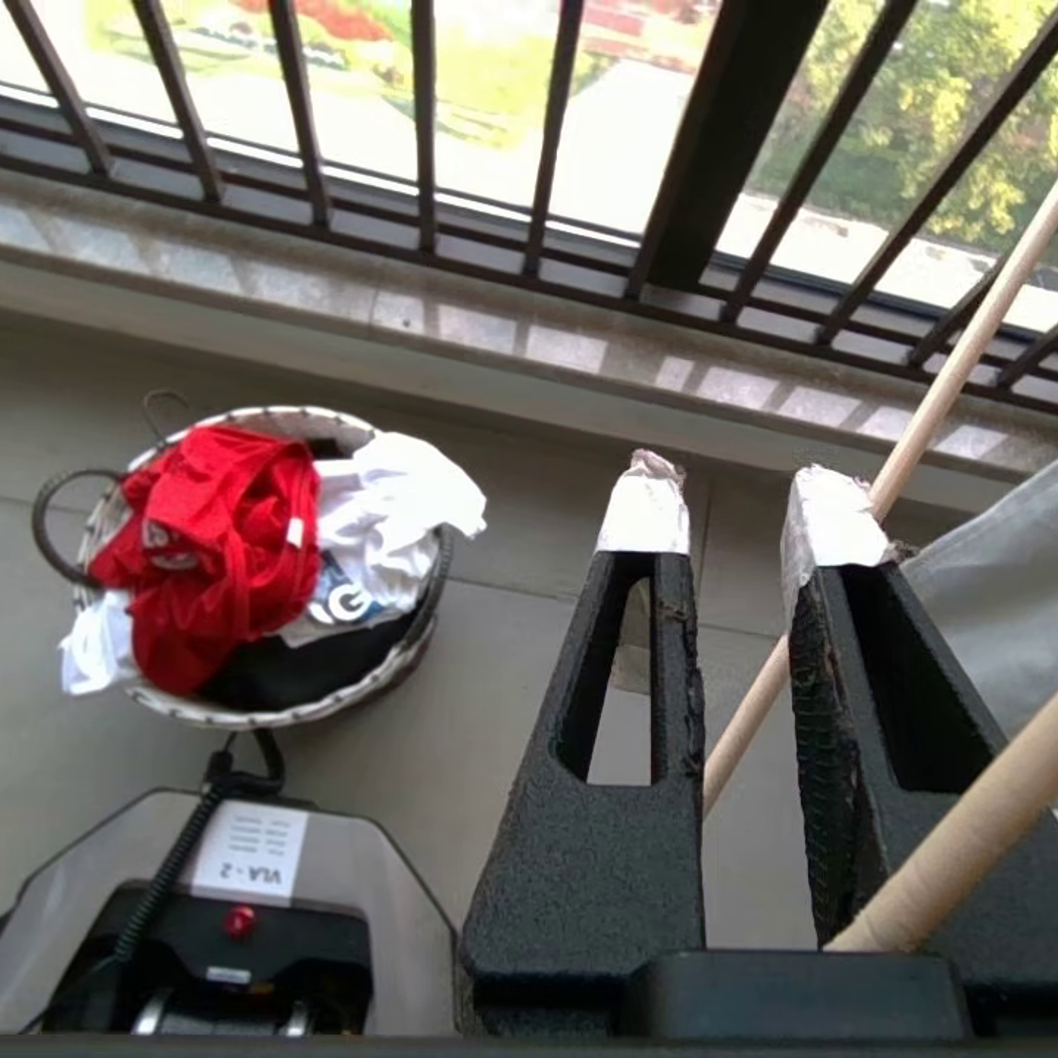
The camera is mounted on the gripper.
Suppose the photo fades out column by column, beginning on the right. Is the round laundry basket at column 315, row 423 gone before the middle of the picture?
[1] yes
[2] no
Answer: [2]
Pushing the round laundry basket at column 315, row 423 rightward: does that bring it nearer the image centre?
[1] no
[2] yes
Answer: [2]
